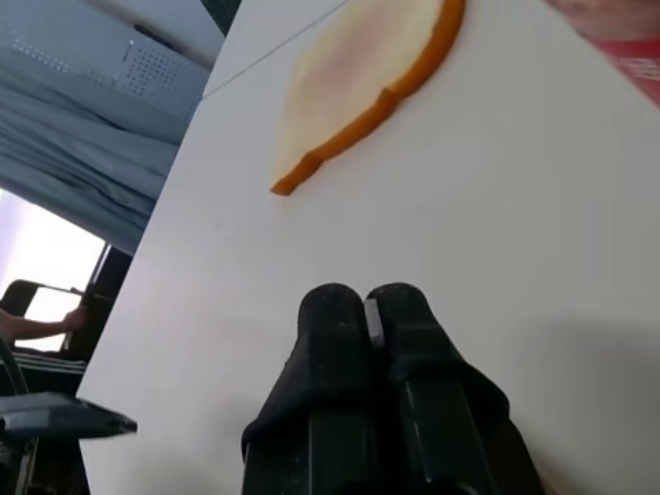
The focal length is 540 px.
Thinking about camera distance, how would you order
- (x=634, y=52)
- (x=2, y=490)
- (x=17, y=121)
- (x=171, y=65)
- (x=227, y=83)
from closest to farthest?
(x=634, y=52)
(x=2, y=490)
(x=227, y=83)
(x=17, y=121)
(x=171, y=65)

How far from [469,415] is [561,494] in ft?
0.251

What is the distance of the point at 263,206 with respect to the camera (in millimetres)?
345

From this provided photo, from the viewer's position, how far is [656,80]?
4.02 inches

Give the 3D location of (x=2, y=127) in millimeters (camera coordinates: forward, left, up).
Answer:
(1169, 724, 266)

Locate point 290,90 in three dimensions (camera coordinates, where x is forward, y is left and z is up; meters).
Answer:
(0.351, 0.025, 0.101)

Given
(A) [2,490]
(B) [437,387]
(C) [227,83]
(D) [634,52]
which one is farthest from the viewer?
(C) [227,83]

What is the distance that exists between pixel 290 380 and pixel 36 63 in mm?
1410

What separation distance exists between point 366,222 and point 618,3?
15.3cm

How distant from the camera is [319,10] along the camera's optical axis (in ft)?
1.313

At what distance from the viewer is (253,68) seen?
496 millimetres

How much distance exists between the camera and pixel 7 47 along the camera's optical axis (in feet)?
3.953

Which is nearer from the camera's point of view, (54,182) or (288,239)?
(288,239)

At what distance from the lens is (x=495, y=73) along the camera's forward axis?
0.673 ft

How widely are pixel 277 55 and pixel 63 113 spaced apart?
98.2 centimetres

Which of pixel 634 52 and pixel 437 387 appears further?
pixel 634 52

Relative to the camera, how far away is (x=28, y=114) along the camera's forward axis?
1.191m

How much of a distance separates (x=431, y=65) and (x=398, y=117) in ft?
0.087

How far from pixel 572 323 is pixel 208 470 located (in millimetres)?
197

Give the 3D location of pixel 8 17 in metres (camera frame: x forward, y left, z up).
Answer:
(1.216, 0.734, 0.527)

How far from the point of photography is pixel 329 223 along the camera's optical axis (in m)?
0.264

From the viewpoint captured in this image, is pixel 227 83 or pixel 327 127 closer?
pixel 327 127

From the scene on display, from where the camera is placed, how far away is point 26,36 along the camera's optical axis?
4.049ft
